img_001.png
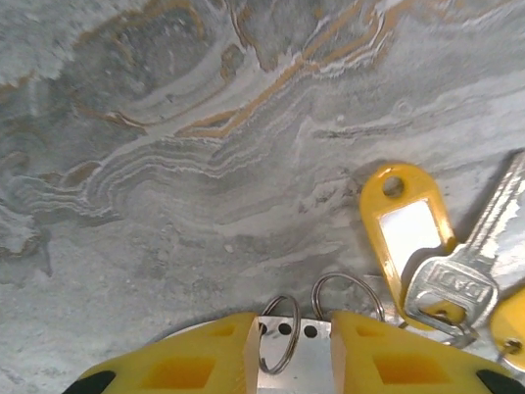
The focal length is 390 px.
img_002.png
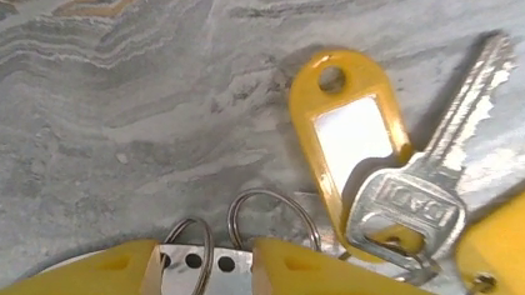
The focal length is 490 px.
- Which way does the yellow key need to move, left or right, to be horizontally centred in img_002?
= left
